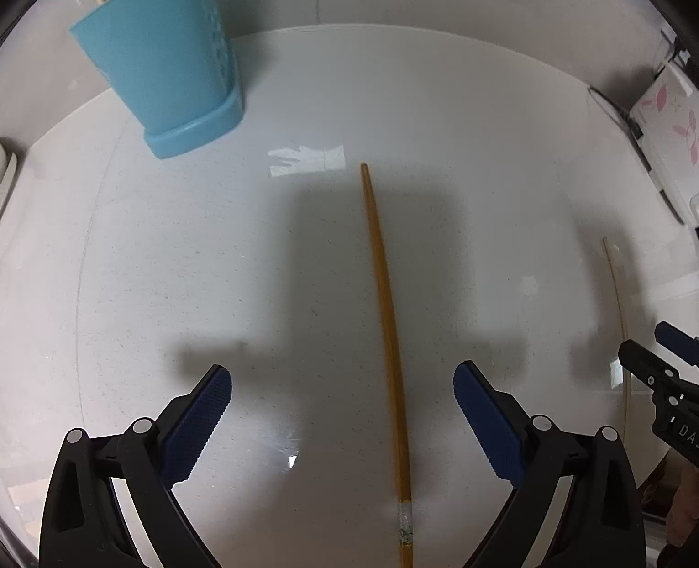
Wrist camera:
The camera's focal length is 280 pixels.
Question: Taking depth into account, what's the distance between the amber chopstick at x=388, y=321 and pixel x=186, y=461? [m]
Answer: 0.110 meters

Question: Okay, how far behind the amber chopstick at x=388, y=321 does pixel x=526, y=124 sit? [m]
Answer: 0.050 meters

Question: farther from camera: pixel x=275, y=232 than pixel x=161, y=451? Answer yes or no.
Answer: Yes

